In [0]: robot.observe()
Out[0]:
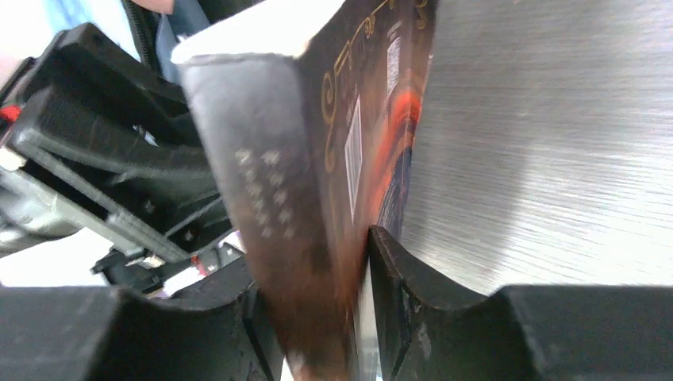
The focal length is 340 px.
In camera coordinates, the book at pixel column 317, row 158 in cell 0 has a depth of 6.1 cm.
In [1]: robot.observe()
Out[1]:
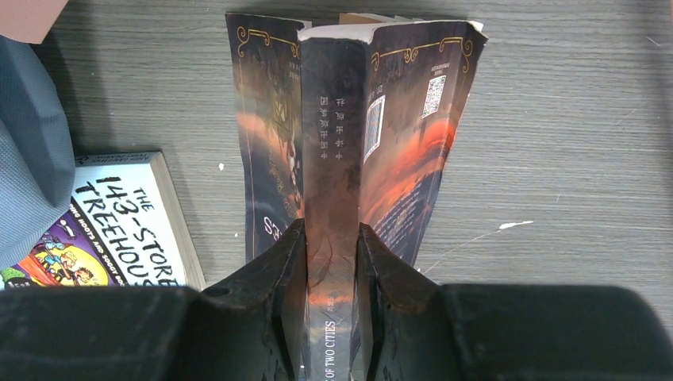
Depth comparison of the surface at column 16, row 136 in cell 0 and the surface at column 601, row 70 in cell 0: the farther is the surface at column 601, row 70 in cell 0.
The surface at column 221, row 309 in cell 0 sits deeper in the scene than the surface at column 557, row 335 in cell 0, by 2.0 cm.
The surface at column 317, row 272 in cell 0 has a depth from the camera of 7.4 cm.
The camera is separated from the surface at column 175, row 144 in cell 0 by 19.4 cm.
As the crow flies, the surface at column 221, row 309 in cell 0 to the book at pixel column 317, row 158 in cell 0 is 2.9 cm.
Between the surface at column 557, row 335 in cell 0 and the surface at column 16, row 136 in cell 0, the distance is 16.6 cm.
